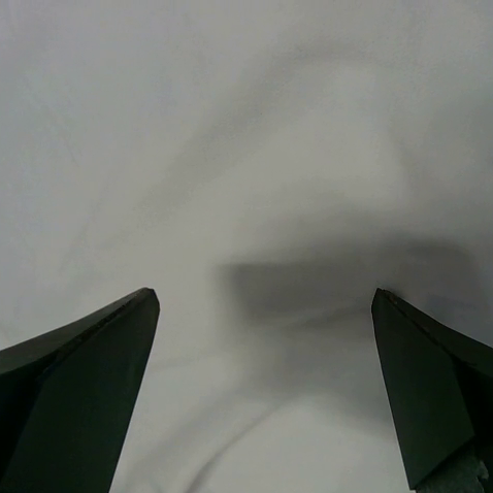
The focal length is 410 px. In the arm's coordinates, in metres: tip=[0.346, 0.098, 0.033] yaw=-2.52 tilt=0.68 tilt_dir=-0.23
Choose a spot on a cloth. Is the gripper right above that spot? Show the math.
Cloth: at (259, 160)
Going straight down, the gripper lands at: (291, 276)
Offset right in the image ≈ -0.013 m
Offset up in the image ≈ 0.047 m
Image right, in the arm's axes = (cos(yaw), sin(yaw)) = (cos(-2.52), sin(-2.52)) = (-0.813, -0.582)
Image up, in the arm's axes = (-sin(yaw), cos(yaw)) = (0.582, -0.813)
Move = offset right × image right + offset up × image up = -0.013 × (-0.813, -0.582) + 0.047 × (0.582, -0.813) = (0.038, -0.031) m
Goal = tip + move = (0.346, 0.098) + (0.038, -0.031) = (0.384, 0.067) m
Length of the move = √(0.038² + (-0.031)²) = 0.049 m
Lined up (within 0.02 m)? 0.049 ≥ 0.02, so no
